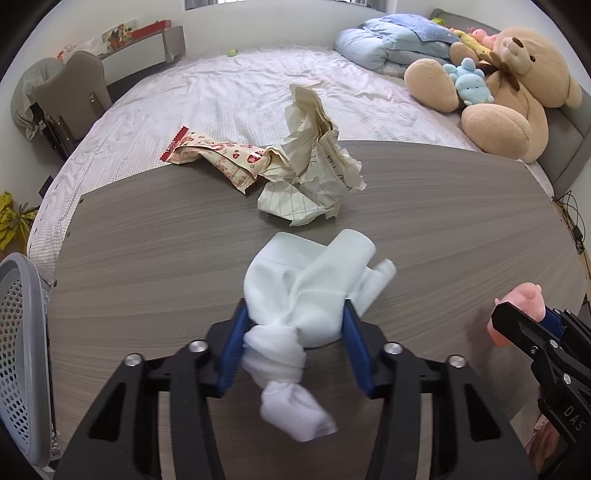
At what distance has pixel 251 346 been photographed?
0.092m

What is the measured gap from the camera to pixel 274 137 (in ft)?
1.232

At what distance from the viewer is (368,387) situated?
6.5 cm

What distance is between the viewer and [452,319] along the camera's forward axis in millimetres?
124

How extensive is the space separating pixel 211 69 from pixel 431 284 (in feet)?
3.446

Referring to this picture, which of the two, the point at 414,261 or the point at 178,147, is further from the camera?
the point at 178,147

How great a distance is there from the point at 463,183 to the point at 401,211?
0.119 m

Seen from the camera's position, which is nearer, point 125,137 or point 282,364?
point 282,364

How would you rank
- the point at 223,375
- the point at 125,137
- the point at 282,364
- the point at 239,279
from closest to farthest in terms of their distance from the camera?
the point at 223,375, the point at 282,364, the point at 239,279, the point at 125,137

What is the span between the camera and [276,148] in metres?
0.136

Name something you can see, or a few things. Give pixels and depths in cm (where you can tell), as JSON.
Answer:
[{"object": "grey wooden table", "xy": [148, 266], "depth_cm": 13.7}, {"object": "white tissue wad", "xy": [314, 281], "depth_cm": 11.4}, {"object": "bed", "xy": [240, 85], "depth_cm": 54.2}, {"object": "crumpled lined paper", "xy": [314, 163], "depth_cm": 12.3}, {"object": "blue quilt", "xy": [388, 41]}, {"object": "chair", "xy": [70, 96]}]

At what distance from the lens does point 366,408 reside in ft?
0.321

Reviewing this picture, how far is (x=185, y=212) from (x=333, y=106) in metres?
0.470

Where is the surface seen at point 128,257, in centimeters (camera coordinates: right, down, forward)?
(-12.9, 0.7, 14.0)

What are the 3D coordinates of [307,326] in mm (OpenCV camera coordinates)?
(6, 37, 102)

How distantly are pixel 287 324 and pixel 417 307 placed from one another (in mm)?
88

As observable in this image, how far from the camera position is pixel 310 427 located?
2.68 inches

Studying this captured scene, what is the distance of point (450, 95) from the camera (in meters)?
0.489
